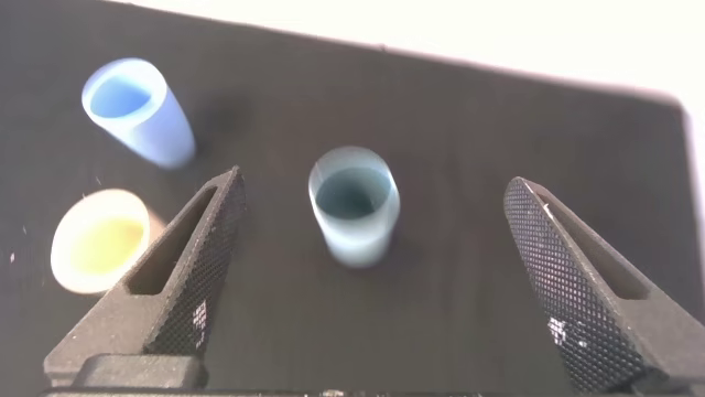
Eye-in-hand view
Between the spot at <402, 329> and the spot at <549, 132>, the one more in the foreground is the spot at <402, 329>.
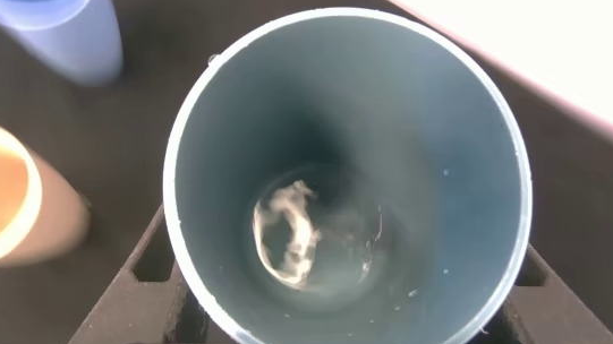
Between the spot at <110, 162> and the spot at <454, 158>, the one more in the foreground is the spot at <454, 158>.
